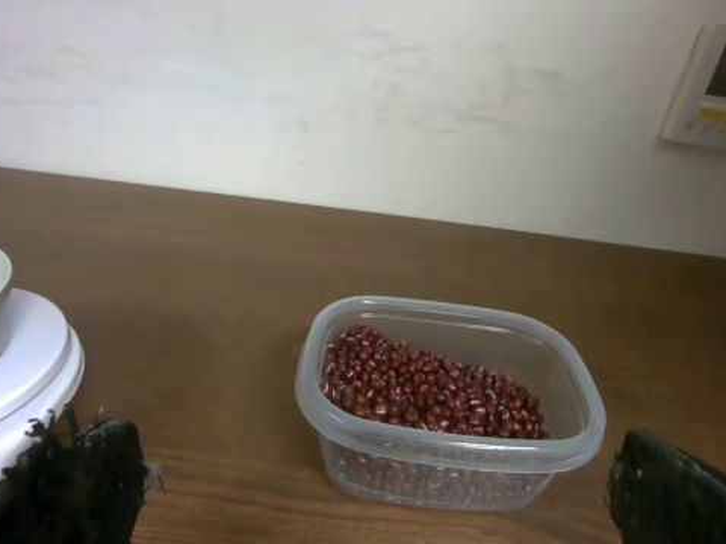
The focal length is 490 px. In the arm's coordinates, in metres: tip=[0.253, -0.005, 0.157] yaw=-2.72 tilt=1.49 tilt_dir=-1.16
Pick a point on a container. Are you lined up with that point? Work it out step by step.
Container: pixel (400, 466)
Spot straight below the gripper: below the image
Error right in the image ≈ 0.022 m
Error up in the image ≈ 0.098 m
Image right, in the arm's axes = (cos(yaw), sin(yaw)) = (cos(-2.72), sin(-2.72)) = (-0.912, -0.409)
Image up, in the arm's axes = (-sin(yaw), cos(yaw)) = (0.409, -0.912)
Move = error right * image right + error up * image up = 0.022 * (-0.912, -0.409) + 0.098 * (0.409, -0.912) = (0.020, -0.098) m
Target = tip + move = (0.253, -0.005) + (0.020, -0.098) = (0.273, -0.103) m
Length of the move = sqrt(0.020^2 + (-0.098)^2) = 0.100 m
Lined up (within 0.02 m)? 0.100 >= 0.02, so no
